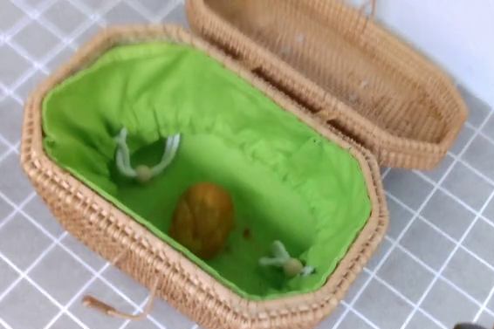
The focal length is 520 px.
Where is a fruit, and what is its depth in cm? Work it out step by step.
Location: (202, 219)
Endpoints: (175, 206), (230, 230)
Apparent size = √((230 - 175)² + (230 - 206)²) = 60 px
Physical size ≈ 5.5 cm
Distance from the camera = focal length × physical size / apparent size = 520 × 5.5 / 60 = 47.7 cm
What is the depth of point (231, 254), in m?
0.496
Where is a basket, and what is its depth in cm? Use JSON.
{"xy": [113, 235], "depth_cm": 39.6}
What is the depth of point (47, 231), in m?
0.481
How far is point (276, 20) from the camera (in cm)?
60.9
